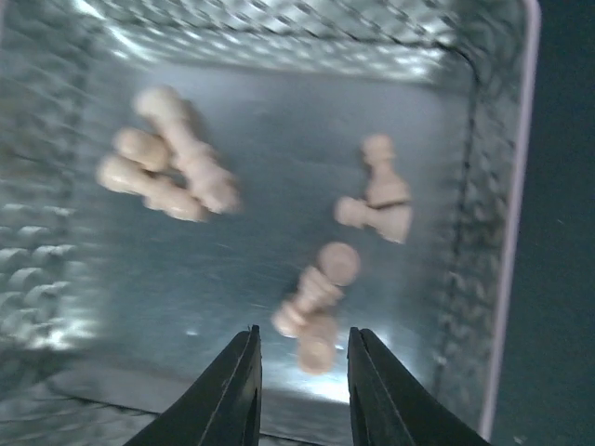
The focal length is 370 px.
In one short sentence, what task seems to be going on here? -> A gripper seems to be picking small wooden pieces out of a bin.
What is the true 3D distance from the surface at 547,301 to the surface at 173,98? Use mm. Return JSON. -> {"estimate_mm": 170}
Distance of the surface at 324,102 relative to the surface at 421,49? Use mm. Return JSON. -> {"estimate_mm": 45}
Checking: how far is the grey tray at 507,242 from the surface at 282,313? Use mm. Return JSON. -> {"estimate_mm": 82}
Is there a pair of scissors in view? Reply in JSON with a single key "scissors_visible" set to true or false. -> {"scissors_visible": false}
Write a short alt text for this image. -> A dark two-fingered gripper hovers over a clear textured bin holding small wooden pieces.
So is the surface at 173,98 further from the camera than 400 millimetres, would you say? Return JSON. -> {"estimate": false}
